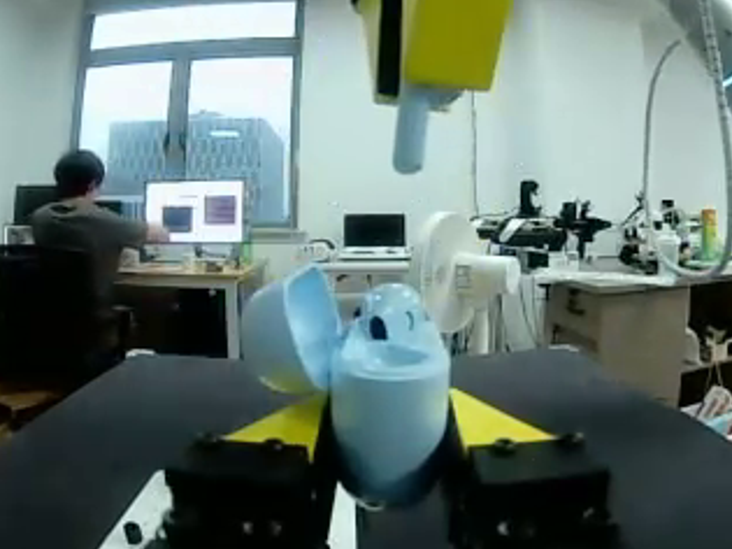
A string stretched from the earbud near column 414, row 133 to the surface at column 103, row 324 would measure 6 feet.
Measured from the camera, the closer of the surface at column 489, row 287 and the earbud near column 414, row 133 is the earbud near column 414, row 133.
The surface at column 528, row 140 is at a depth of 9 feet.
The surface at column 103, row 324 sits 6 feet from the camera.
